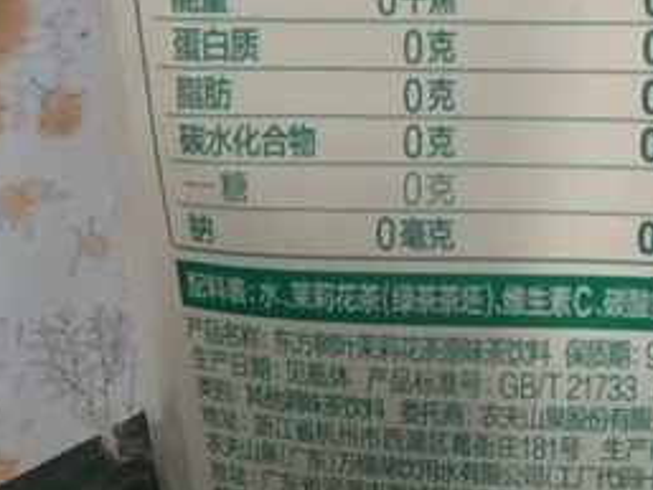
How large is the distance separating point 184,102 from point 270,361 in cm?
1.9

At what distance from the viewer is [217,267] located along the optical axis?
0.233 ft

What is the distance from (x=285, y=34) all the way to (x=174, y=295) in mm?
21

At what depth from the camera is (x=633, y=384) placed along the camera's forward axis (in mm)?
67

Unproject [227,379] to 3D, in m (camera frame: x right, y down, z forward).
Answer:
(-0.007, 0.010, 0.075)

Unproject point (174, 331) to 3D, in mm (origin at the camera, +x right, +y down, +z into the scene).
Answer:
(-11, 6, 75)

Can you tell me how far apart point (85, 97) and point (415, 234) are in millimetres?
360

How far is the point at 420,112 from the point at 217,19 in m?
0.01

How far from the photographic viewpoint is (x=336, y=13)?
0.06 metres

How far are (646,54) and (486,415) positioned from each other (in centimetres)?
2.7

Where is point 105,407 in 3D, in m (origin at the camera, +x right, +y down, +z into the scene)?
(-0.078, 0.058, 0.374)

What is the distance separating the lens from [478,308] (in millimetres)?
67

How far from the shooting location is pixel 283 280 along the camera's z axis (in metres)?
0.07

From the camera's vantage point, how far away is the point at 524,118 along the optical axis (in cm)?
6.3

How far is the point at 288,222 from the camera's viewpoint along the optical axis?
2.69 inches

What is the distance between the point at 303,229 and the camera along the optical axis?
0.07 metres

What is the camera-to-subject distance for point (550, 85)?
2.43 inches
